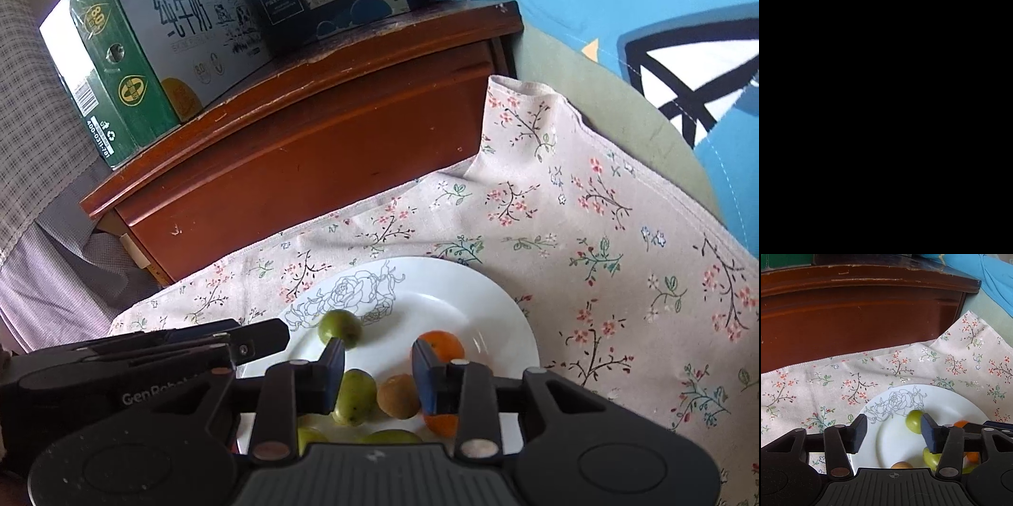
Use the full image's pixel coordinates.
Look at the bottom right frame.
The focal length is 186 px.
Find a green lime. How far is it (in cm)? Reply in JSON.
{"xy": [914, 421], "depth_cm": 22.1}
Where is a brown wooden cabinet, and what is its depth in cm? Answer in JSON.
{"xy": [835, 313], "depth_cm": 25.3}
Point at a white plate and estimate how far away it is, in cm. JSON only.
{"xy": [949, 400], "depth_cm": 28.0}
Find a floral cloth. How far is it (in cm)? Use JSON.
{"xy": [770, 400], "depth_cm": 22.8}
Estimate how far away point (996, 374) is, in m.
0.32
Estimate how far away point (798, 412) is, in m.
0.23
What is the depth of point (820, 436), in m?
0.10
